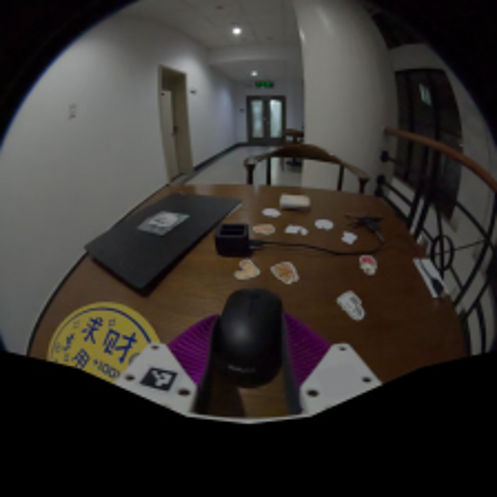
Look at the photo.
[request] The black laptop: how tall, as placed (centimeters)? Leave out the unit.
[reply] 2.0
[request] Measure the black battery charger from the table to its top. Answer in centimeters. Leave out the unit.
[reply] 3.5
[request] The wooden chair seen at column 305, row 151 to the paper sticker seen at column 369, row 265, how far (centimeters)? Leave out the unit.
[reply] 102.7
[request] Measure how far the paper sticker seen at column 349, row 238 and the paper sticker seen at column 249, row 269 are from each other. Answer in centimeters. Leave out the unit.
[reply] 20.3
